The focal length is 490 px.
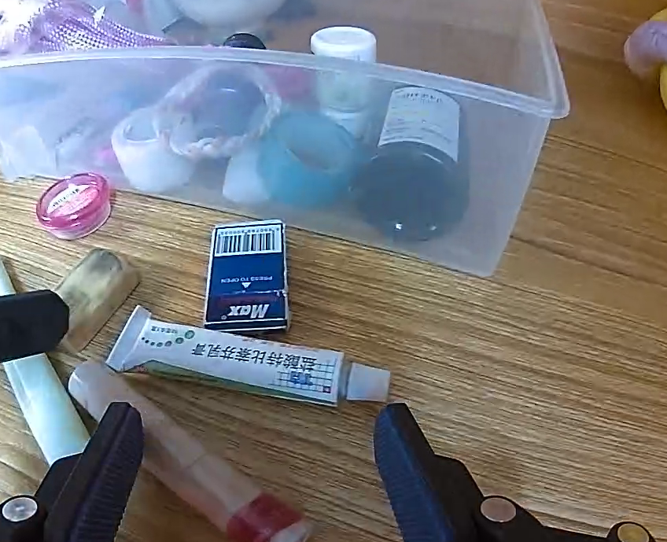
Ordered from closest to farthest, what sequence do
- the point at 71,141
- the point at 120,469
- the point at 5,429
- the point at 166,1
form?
the point at 120,469 < the point at 5,429 < the point at 71,141 < the point at 166,1

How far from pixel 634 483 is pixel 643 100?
290 millimetres

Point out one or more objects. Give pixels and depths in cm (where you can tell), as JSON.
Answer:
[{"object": "white ointment tube", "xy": [241, 366], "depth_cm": 13.3}, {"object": "long pale green tube", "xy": [28, 371], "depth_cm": 12.9}, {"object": "blue Max box", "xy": [248, 278], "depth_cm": 16.4}, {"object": "clear plastic bin", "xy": [533, 104]}, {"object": "pink round jar", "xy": [75, 200], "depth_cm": 19.2}, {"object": "worn eraser", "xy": [94, 283], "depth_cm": 15.7}]

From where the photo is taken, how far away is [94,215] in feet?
0.615

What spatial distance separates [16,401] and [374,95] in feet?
0.495

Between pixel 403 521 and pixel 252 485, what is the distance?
3.9cm

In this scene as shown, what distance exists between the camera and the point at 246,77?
14.1 centimetres

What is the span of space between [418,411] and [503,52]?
0.690ft

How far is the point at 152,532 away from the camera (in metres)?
0.110

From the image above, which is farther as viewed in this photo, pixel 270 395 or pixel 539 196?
pixel 539 196

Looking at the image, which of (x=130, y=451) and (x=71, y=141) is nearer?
(x=130, y=451)

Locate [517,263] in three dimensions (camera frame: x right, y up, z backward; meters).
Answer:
(0.072, 0.004, -0.179)

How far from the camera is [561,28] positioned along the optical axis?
33.0cm

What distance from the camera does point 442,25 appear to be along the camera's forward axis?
0.815ft

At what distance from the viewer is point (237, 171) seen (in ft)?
0.576

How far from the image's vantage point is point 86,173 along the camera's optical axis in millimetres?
204

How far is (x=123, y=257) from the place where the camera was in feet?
0.598

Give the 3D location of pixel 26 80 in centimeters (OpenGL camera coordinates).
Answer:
(-12.6, 8.4, -16.5)
